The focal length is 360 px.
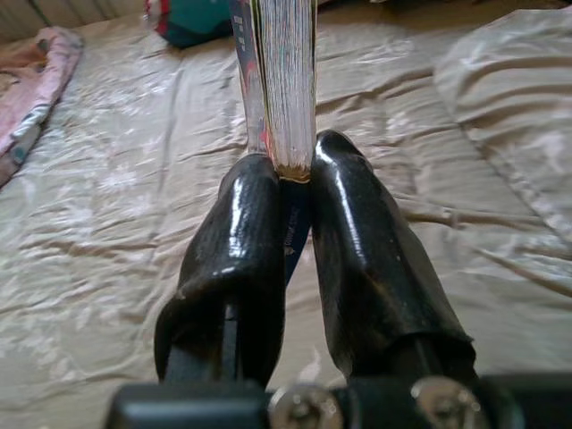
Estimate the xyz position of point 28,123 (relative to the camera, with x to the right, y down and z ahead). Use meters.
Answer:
(-0.597, -0.212, 0.835)

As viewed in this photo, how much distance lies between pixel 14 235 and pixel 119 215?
0.203 meters

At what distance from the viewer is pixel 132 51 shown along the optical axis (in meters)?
1.097

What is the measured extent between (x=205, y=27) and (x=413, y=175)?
756 mm

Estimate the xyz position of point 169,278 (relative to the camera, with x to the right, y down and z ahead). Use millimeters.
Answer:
(-166, 95, 524)

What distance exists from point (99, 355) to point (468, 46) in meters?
0.740

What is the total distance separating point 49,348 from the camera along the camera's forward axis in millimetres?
486

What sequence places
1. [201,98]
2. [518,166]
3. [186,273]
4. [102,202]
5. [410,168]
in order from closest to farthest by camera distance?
[186,273]
[518,166]
[410,168]
[102,202]
[201,98]

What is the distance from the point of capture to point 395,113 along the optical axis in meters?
0.675

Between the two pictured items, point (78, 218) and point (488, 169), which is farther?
point (78, 218)

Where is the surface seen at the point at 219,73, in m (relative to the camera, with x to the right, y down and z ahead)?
(-0.159, -0.352, 0.895)

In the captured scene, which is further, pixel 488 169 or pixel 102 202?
pixel 102 202

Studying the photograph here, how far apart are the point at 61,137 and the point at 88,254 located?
425 mm

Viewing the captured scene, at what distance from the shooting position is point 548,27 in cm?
55.0

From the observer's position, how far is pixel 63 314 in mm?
519

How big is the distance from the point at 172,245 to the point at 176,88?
0.497 m

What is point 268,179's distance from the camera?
75 millimetres

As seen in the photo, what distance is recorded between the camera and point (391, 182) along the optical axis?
55.9cm

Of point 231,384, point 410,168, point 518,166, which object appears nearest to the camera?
point 231,384

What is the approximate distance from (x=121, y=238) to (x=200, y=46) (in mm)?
670

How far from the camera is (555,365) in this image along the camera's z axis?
0.352 m

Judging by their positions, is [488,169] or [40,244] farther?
[40,244]

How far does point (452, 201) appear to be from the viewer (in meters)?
0.514
